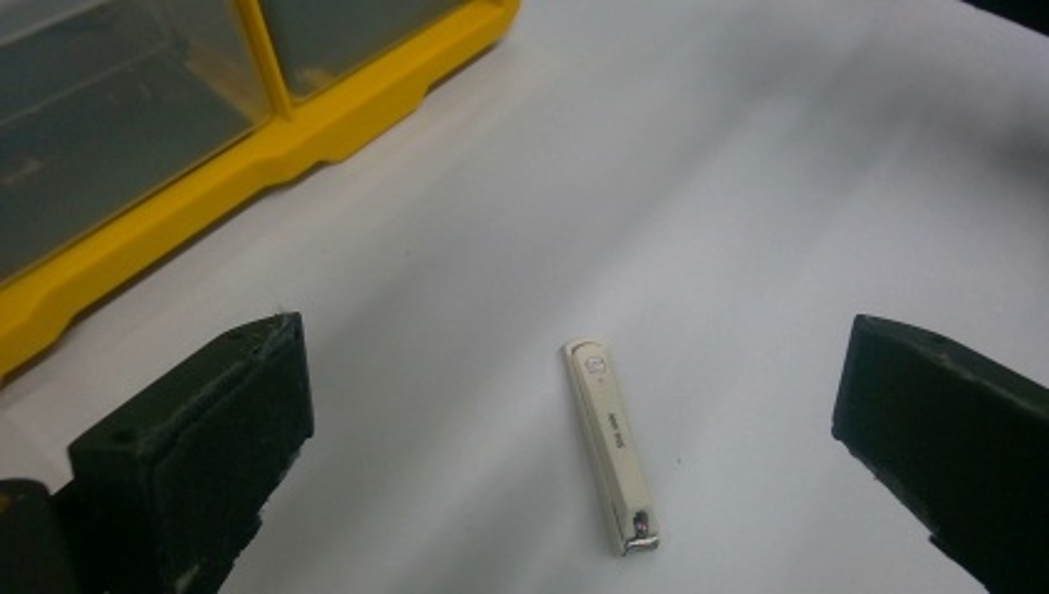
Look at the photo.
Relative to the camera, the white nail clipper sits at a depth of 18.3 cm.
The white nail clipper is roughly 1.3 cm across.
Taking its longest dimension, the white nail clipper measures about 7.0 cm.
